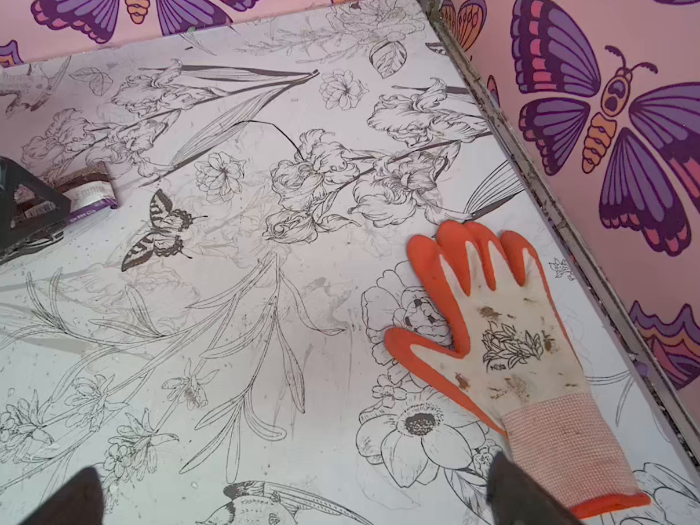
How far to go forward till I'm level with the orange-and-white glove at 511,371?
Estimated 0.165 m.
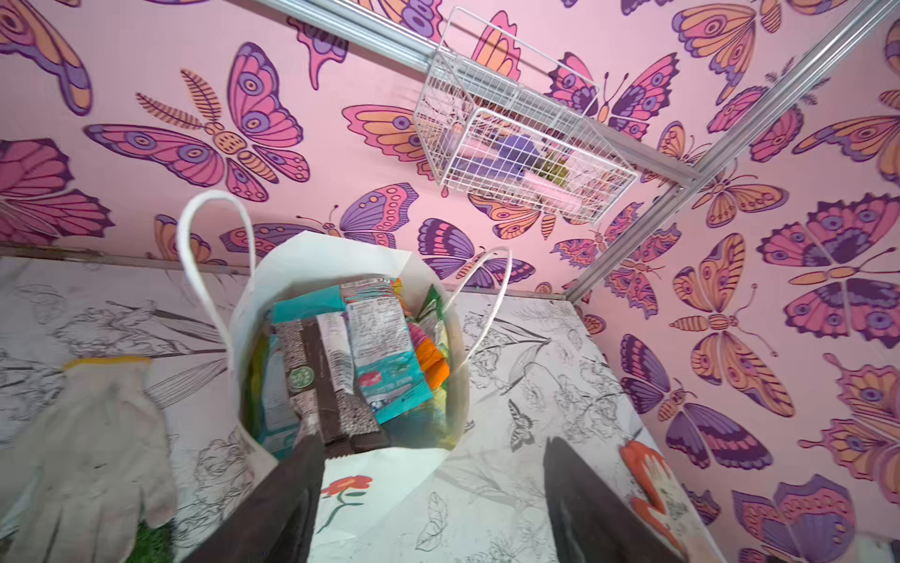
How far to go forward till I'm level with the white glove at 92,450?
Estimated 0.162 m.
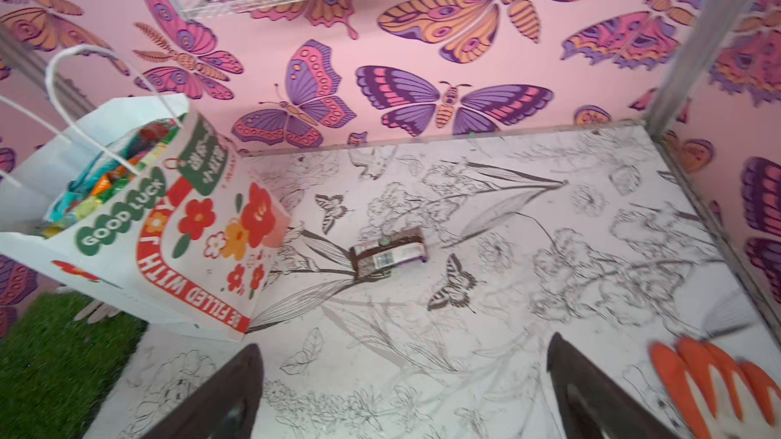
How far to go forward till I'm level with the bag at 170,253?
Estimated 0.193 m.
